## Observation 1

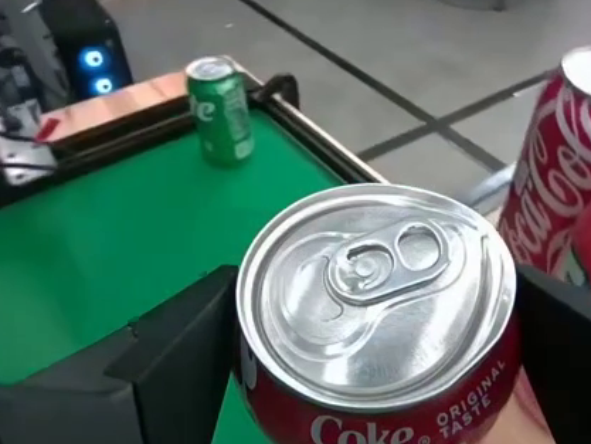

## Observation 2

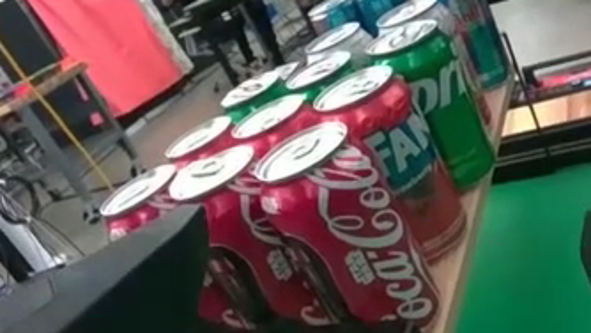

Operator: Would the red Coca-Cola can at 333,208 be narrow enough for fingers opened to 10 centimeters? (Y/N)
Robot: Y
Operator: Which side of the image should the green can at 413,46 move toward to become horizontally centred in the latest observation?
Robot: left
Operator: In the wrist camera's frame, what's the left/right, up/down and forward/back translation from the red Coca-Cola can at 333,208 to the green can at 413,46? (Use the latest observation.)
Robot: 5.1 centimeters right, 9.4 centimeters up, 10.7 centimeters forward
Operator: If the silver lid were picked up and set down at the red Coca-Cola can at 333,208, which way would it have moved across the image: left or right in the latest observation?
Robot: right
